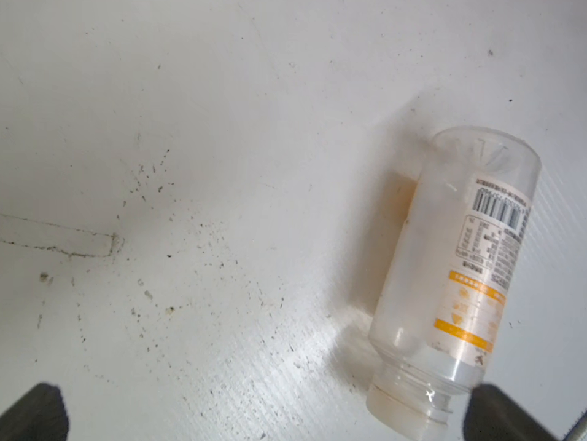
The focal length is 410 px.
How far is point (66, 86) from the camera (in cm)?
20.7
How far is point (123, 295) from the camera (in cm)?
20.6
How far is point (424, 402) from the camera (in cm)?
19.3
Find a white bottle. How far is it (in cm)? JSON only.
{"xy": [442, 301], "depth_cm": 19.2}
